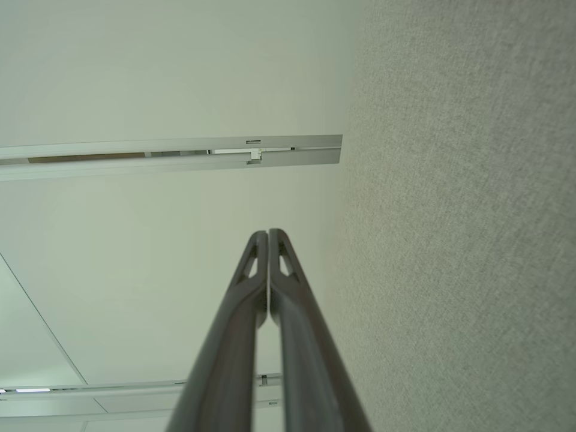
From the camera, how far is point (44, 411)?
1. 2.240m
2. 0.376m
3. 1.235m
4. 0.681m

3.

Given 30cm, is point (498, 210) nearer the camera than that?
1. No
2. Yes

2.

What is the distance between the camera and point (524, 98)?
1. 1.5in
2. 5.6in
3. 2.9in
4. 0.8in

2.

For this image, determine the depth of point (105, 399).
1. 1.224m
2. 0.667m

1.

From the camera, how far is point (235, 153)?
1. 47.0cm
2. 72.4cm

2.

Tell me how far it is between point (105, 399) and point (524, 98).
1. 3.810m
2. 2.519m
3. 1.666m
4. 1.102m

3.

